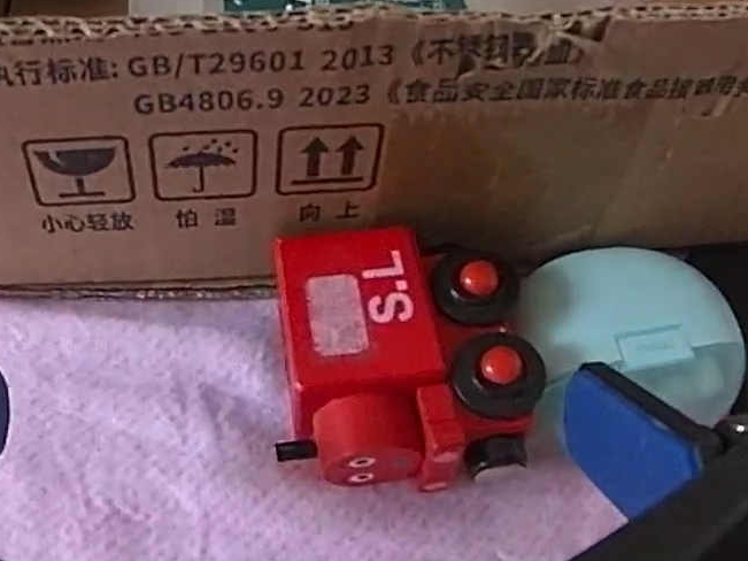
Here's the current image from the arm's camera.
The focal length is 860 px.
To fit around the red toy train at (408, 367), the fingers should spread forty-nine millimetres.
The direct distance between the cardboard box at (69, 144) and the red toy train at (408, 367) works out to seventy-five millimetres.
